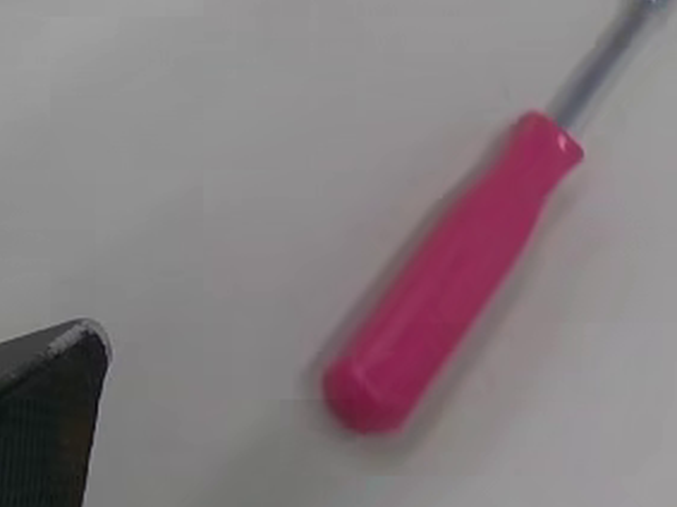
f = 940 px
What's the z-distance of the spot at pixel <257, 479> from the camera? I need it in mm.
About 191 mm.

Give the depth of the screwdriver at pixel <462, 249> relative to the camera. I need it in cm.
About 20.7 cm.

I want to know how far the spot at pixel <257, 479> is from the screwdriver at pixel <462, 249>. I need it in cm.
About 6.7 cm.

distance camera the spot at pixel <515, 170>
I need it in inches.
About 8.5 in.

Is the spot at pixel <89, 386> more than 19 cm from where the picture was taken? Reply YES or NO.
NO.

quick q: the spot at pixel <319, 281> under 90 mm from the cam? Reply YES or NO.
NO.

